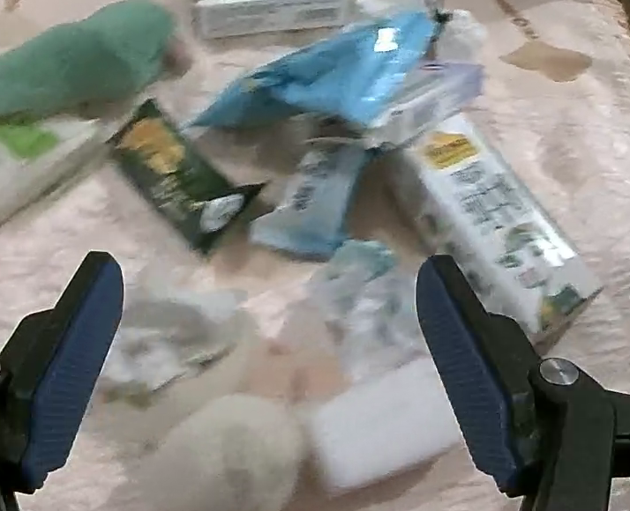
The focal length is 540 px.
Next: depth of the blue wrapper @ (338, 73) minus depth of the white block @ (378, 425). 4.2 centimetres
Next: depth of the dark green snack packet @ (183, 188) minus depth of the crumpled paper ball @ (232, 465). 8.9 centimetres
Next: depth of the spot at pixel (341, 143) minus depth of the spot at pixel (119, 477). 6.7 centimetres
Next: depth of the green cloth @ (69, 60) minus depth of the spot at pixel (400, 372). 4.6 centimetres
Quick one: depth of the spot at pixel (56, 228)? 24.3 centimetres
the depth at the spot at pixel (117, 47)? 25.4 centimetres
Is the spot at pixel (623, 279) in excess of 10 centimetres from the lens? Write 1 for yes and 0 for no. 1
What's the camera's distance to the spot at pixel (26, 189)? 23.8 centimetres
